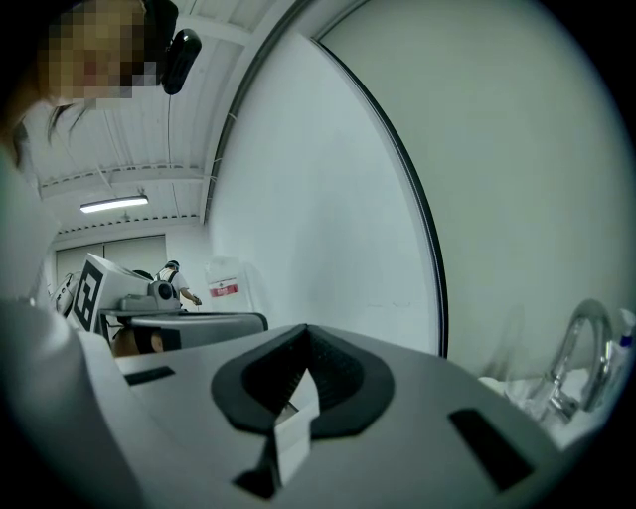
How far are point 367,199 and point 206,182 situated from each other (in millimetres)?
2348

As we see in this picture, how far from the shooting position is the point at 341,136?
1.176 ft

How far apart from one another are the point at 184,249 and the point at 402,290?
3.690 metres

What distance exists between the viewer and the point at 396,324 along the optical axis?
31.0 cm

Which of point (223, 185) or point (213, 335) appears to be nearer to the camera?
point (213, 335)

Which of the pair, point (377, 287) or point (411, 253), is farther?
point (377, 287)

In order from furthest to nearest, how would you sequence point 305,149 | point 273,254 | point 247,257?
1. point 247,257
2. point 273,254
3. point 305,149

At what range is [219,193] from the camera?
1.616 meters

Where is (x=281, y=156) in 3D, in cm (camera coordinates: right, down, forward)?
(-14.7, -40.9, 56.8)

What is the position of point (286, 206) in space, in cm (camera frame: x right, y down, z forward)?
(-11.7, -18.3, 57.2)

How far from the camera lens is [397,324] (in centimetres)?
30.7

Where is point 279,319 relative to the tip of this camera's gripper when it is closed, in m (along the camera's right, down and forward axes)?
(-0.179, 0.288, 0.611)

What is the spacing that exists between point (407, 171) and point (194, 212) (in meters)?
3.525

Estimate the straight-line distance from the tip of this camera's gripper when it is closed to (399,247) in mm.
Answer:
272

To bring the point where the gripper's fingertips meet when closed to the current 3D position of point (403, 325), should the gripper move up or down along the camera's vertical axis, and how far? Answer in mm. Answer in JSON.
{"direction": "down", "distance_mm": 114}

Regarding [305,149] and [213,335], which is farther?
[305,149]

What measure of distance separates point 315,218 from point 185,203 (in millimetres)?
2965

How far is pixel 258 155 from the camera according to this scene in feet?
2.375

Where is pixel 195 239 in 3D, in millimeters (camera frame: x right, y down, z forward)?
(-2572, -290, 2687)

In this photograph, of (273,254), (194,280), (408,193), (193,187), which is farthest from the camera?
(194,280)

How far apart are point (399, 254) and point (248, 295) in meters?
0.958

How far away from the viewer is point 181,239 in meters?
2.533

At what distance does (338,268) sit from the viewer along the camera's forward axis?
42.4cm

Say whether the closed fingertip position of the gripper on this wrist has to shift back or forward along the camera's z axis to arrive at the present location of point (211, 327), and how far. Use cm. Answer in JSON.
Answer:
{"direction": "back", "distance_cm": 2.8}

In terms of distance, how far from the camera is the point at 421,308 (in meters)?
0.268

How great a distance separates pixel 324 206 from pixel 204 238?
3.381m

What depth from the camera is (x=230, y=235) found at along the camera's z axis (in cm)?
128.2
